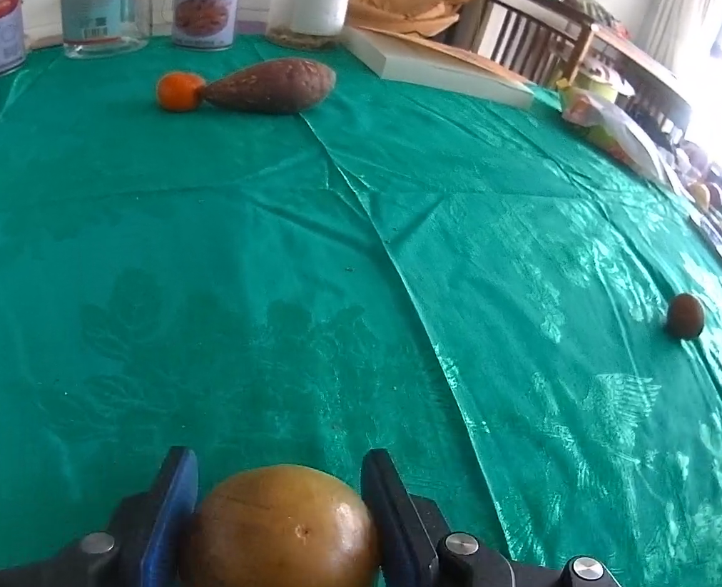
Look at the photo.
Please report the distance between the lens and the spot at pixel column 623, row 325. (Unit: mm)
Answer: 239 millimeters
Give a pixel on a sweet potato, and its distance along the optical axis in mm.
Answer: column 273, row 85, 264 millimeters
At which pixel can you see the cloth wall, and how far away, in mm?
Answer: I can't tell, because I don't see any cloth wall.
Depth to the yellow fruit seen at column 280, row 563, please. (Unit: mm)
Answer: 72 millimeters
